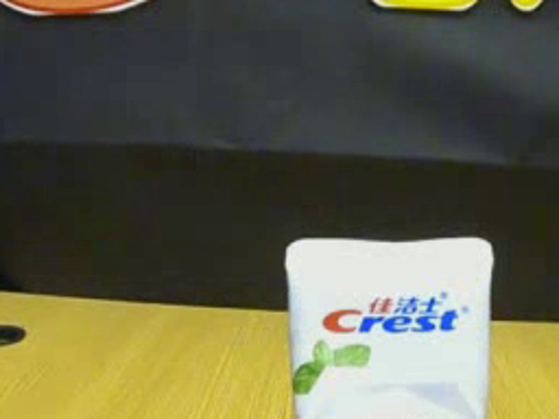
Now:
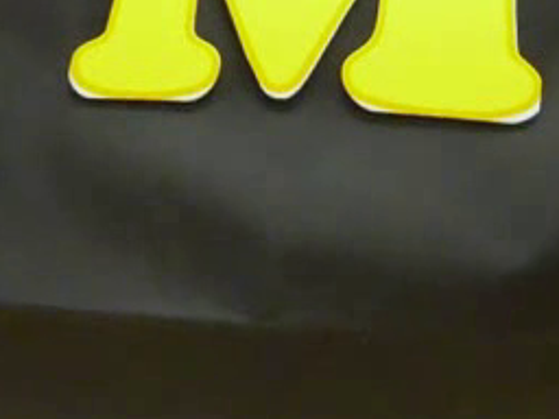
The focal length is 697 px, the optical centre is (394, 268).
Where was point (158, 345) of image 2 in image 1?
[442, 187]
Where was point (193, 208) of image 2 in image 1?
[469, 87]
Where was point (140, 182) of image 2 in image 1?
[430, 68]
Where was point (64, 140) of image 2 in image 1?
[365, 36]
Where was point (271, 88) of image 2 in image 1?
[519, 3]
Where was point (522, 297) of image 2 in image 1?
out of view
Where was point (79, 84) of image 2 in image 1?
out of view
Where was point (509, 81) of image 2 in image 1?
out of view
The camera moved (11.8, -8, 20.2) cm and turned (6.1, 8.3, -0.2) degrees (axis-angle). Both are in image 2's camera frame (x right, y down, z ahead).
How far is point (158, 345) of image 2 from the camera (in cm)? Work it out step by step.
In image 1: (442, 187)
Lens distortion: too large to triangulate
Depth by eye ≈ 47.8 cm
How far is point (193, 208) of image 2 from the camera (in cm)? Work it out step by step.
In image 1: (469, 87)
Lens distortion: too large to triangulate
Depth by eye ≈ 47.4 cm
